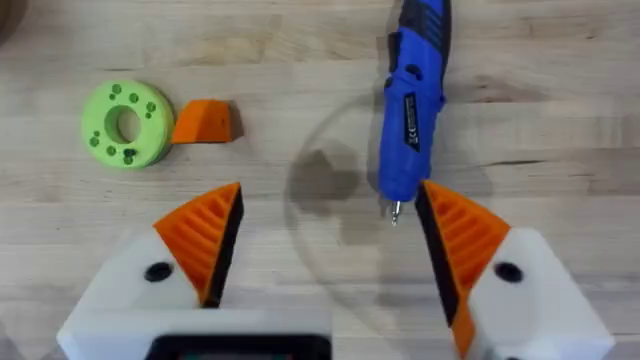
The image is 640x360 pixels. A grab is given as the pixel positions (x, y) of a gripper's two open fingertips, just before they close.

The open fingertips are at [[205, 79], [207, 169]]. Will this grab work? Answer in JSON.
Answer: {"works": true}

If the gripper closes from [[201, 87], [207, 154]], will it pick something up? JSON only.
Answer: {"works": true}

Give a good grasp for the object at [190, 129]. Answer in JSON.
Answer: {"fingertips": [[196, 161], [198, 87]]}

